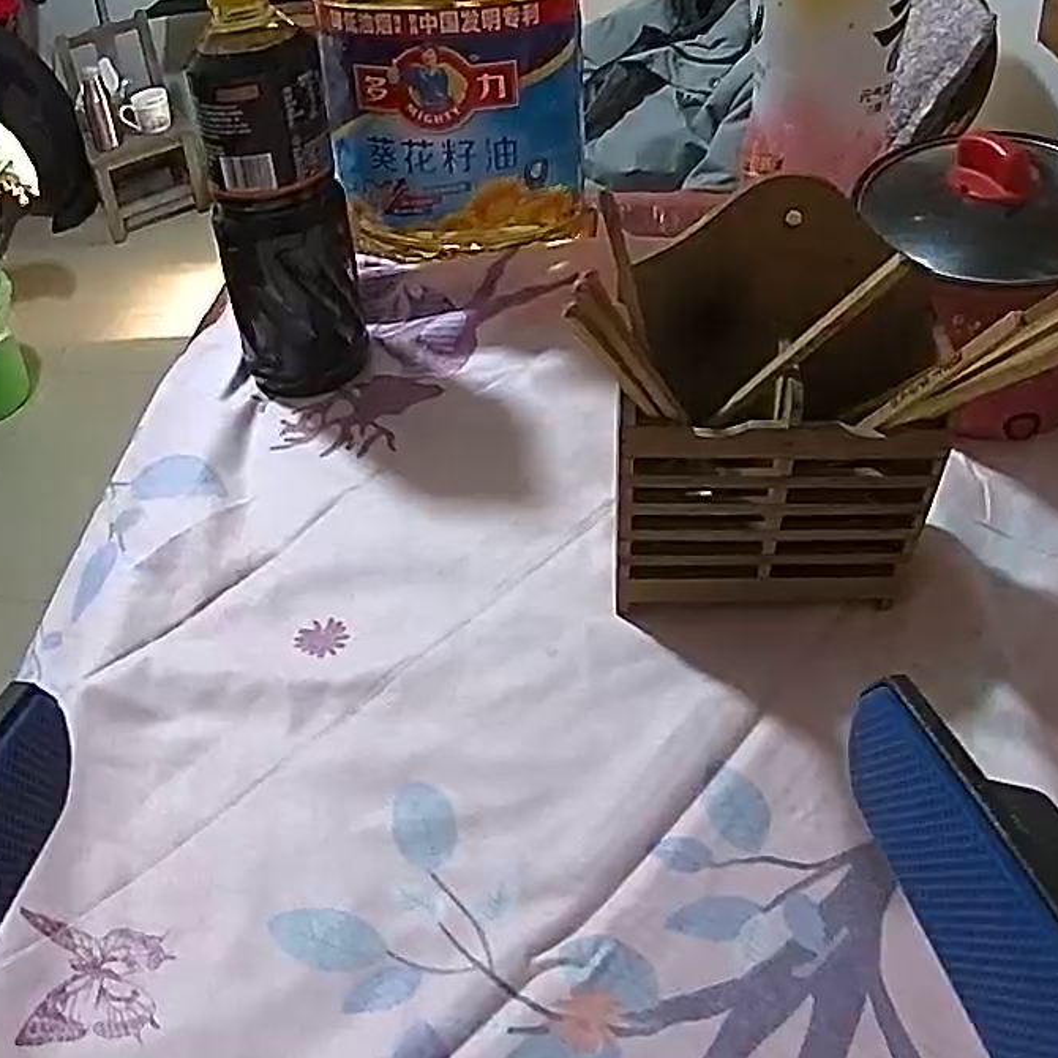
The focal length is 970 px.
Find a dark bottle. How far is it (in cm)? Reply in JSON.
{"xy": [251, 81], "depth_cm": 48.0}
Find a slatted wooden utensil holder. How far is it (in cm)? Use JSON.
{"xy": [752, 515], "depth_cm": 41.6}
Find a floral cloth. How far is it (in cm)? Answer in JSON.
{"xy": [461, 1000], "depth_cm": 32.2}
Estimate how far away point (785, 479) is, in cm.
39.7
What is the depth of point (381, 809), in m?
0.39
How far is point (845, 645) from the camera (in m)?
0.43
